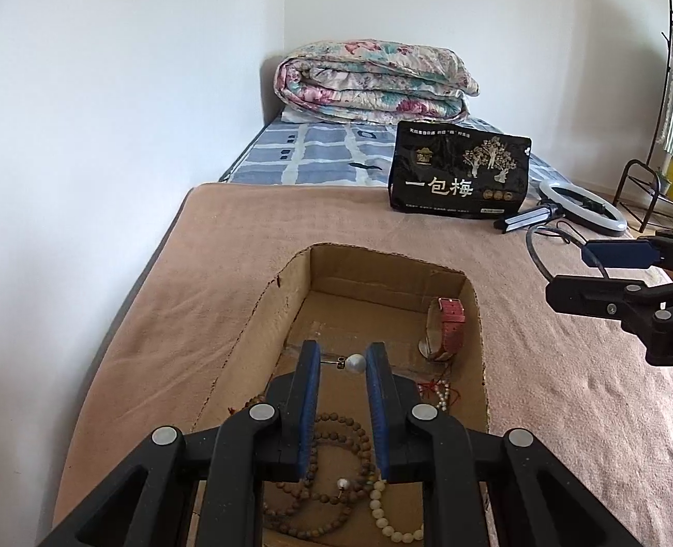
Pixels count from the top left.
In this image, the depth of the black snack bag @ (459, 172) is roughly 0.46 m.
The z-distance from the camera to the pink-strapped watch @ (448, 327) is 0.24 m.
The depth of the shallow cardboard box @ (257, 327) is 0.24 m.
From the viewpoint of this photo, the folded floral quilt @ (371, 84) is 0.97 m away.
From the viewpoint of this photo, the spot at pixel (342, 108) is 1.02 m away.
Checking the spot at pixel (447, 116) against the spot at pixel (223, 244), the one with less depth is the spot at pixel (223, 244).
Measured point to point, the pink-strapped watch @ (448, 327) and the shallow cardboard box @ (257, 327) are 0.15 m apart.
As far as I can tell, the spot at pixel (417, 49) is 0.90 m from the camera.
